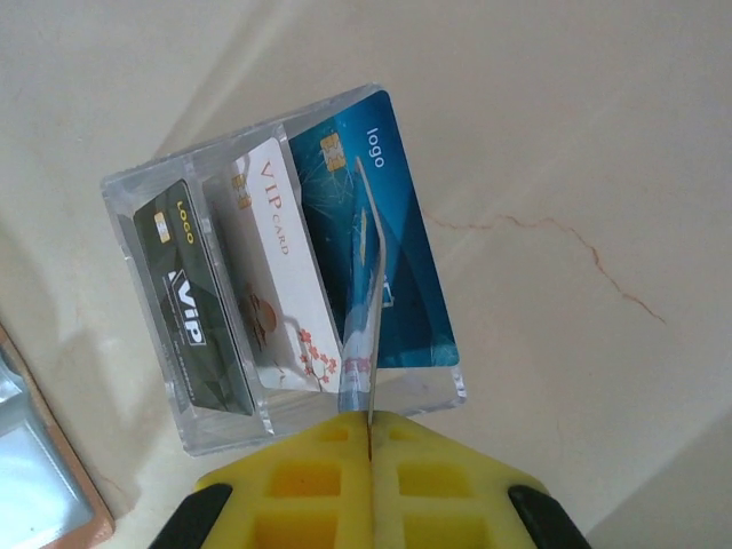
The camera sees the spot at pixel (150,383) at a depth of 20.2 cm.
The camera sees the spot at pixel (327,288) at a depth of 13.8 cm.
The camera sees the spot at pixel (607,166) at a depth of 19.5 cm.
The camera sees the spot at pixel (259,221) at a depth of 14.4 cm.
The camera sees the spot at pixel (694,341) at a depth of 20.2 cm.
The camera sees the spot at pixel (149,482) at a depth of 20.6 cm.
The distance from the camera to the spot at pixel (530,52) is 19.1 cm.
The direct distance between the spot at pixel (259,221) and the spot at pixel (327,288) works out to 3.1 cm.
